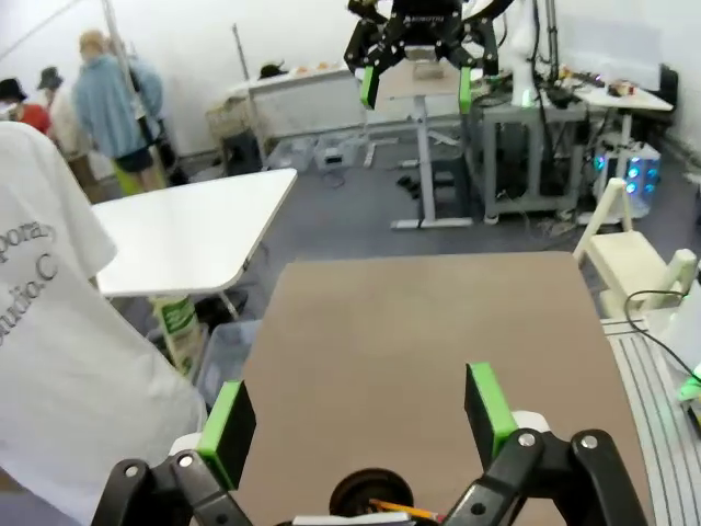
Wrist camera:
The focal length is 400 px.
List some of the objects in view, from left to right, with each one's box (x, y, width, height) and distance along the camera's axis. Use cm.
white desk: [93, 170, 203, 127]; 101.3 cm
clear plastic bin: [196, 321, 65, 86]; 183.9 cm
clear plastic bin: [267, 138, 48, 34]; 384.4 cm
clear plastic bin: [314, 134, 50, 37]; 357.5 cm
gray metal cart: [462, 104, 125, 120]; 244.2 cm
white desk: [574, 87, 100, 92]; 181.7 cm
white step stool: [574, 179, 123, 139]; 95.2 cm
computer with blue lights: [593, 138, 67, 81]; 210.9 cm

